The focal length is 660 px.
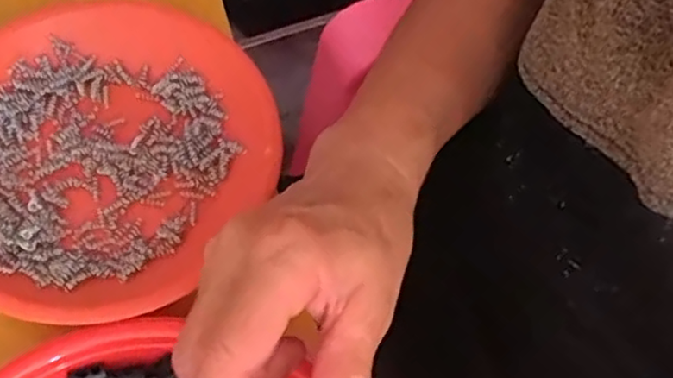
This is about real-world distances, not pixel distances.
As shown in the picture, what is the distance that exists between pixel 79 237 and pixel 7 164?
62mm

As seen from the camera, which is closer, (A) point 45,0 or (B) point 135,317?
(B) point 135,317

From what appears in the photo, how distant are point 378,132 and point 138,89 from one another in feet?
0.54

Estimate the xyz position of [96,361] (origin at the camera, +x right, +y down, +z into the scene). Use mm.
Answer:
(-114, 82, 297)

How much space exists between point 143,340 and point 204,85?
156mm

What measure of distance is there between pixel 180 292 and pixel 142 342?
2.9 centimetres

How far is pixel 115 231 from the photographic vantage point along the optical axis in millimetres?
342

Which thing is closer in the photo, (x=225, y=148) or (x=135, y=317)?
(x=135, y=317)

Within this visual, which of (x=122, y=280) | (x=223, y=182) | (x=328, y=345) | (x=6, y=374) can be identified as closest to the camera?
(x=328, y=345)

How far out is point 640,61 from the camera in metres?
0.27

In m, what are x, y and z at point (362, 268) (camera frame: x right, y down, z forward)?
(0.009, 0.029, 0.245)

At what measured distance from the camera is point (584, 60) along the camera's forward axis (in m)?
0.29

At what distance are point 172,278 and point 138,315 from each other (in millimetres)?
25

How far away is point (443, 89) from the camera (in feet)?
1.06

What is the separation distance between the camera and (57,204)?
34.0 cm

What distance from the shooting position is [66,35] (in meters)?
0.38

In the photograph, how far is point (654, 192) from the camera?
0.25 m

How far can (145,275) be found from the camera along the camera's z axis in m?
0.33

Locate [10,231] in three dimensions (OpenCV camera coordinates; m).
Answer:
(-0.172, 0.022, 0.326)

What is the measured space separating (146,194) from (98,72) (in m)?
0.09

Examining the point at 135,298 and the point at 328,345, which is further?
the point at 135,298

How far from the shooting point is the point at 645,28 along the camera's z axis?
264 millimetres

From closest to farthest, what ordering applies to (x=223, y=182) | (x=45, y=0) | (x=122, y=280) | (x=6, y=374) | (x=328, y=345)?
(x=328, y=345) < (x=6, y=374) < (x=122, y=280) < (x=223, y=182) < (x=45, y=0)
